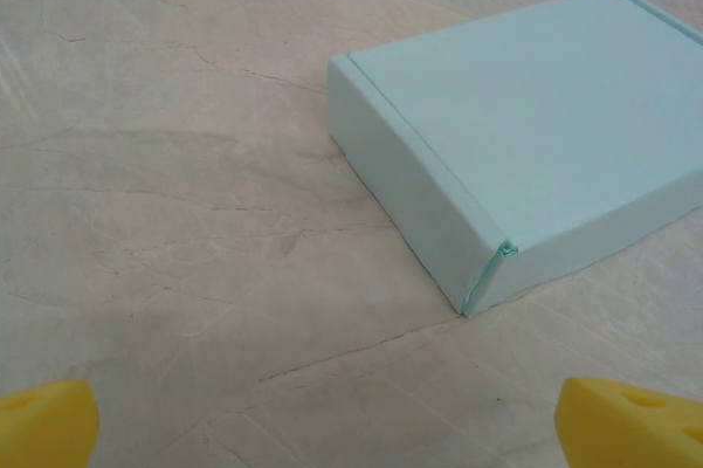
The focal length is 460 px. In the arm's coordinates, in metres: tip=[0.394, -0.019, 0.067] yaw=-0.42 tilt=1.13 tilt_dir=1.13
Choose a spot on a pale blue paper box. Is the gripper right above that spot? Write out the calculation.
Pale blue paper box: at (524, 140)
Spot straight below the gripper: (315, 459)
Error right in the image ~ 0.067 m
Error up in the image ~ 0.088 m
Image right, in the arm's axes = (cos(yaw), sin(yaw)) = (cos(-0.42), sin(-0.42)) = (0.913, -0.408)
Image up, in the arm's axes = (-sin(yaw), cos(yaw)) = (0.408, 0.913)
Move = error right * image right + error up * image up = 0.067 * (0.913, -0.408) + 0.088 * (0.408, 0.913) = (0.097, 0.053) m
Target = tip + move = (0.394, -0.019) + (0.097, 0.053) = (0.491, 0.034) m
Distance to move = sqrt(0.097**2 + 0.053**2) = 0.111 m
Lined up (within 0.02 m)? 0.111 >= 0.02, so no
